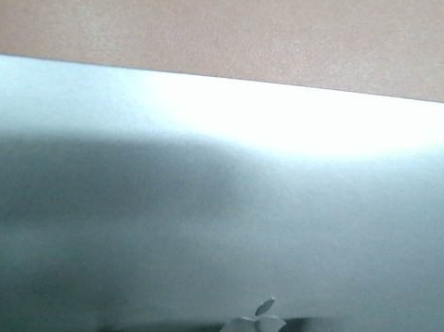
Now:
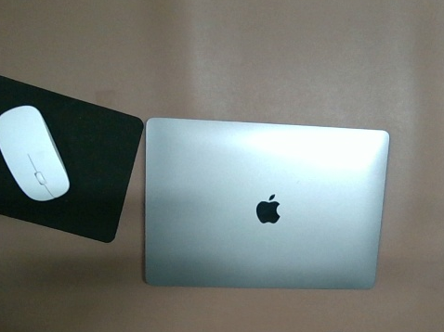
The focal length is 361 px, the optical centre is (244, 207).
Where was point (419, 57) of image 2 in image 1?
out of view
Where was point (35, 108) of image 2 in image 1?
out of view
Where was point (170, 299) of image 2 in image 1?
out of view
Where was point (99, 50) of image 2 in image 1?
out of view
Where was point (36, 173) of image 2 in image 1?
out of view
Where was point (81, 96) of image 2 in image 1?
out of view
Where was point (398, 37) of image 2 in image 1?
out of view
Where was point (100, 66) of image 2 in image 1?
out of view
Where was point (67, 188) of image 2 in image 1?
out of view
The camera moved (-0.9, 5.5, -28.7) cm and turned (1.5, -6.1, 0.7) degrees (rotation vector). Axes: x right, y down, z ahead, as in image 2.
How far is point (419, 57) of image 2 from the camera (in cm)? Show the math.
In image 1: out of view, so can't triangulate
Depth by eye ≈ 45.0 cm
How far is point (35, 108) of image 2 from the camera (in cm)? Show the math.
In image 1: out of view, so can't triangulate
Depth by eye ≈ 41.2 cm
